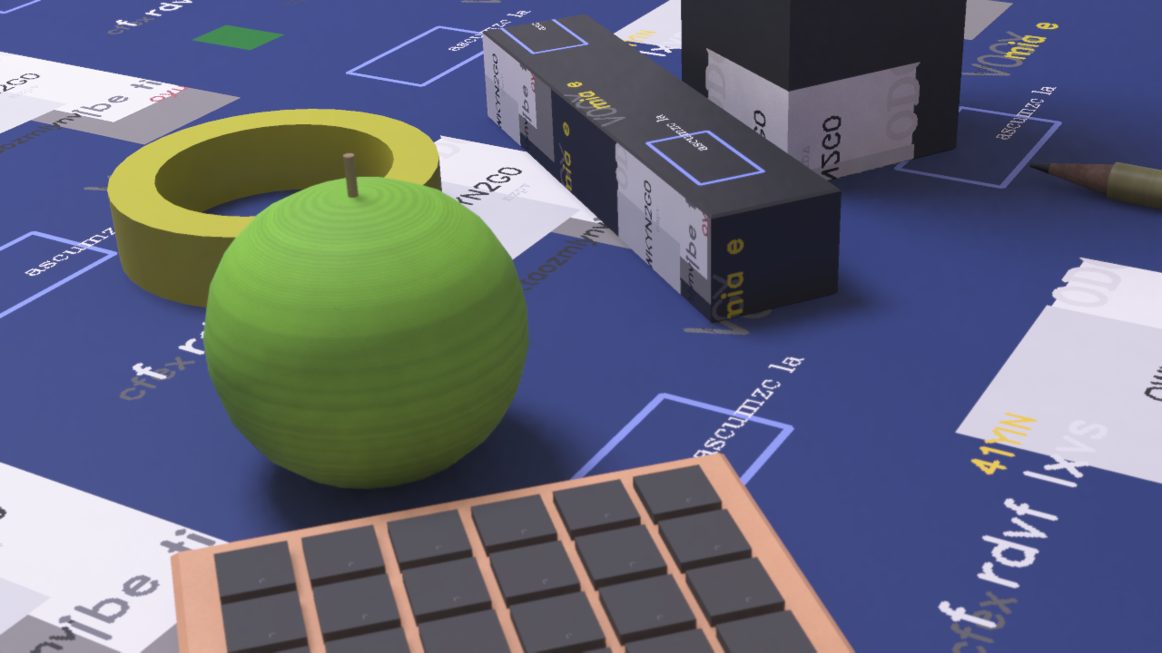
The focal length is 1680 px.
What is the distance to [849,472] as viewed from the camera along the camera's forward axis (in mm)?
414

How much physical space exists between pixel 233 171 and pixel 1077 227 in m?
0.280

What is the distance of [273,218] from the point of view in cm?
39.3

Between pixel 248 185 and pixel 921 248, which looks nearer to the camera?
pixel 921 248

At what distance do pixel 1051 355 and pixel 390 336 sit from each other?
0.631ft

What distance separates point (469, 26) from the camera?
737mm

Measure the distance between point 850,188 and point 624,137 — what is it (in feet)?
0.294

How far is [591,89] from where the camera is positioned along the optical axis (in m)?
0.562

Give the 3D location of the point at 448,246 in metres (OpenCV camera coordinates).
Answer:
(-0.030, -0.018, 0.386)

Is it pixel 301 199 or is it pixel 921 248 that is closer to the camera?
pixel 301 199

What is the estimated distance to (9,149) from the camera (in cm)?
62.8

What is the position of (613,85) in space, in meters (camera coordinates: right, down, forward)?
(0.011, -0.081, 0.564)

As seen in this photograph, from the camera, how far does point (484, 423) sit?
1.304 ft

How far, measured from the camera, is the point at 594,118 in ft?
1.765

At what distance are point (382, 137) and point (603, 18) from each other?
0.209 metres

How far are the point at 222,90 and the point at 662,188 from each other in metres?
0.253

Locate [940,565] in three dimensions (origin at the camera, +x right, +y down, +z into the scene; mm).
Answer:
(81, 54, 379)

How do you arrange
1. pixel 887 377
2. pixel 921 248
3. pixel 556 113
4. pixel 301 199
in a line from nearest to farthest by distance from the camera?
1. pixel 301 199
2. pixel 887 377
3. pixel 921 248
4. pixel 556 113

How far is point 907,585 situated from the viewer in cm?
37.3

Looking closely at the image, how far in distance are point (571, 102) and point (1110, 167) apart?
0.579 ft

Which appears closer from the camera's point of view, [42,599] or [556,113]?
[42,599]

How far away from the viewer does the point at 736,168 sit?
0.498 meters

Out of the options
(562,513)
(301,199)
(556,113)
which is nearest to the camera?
(562,513)
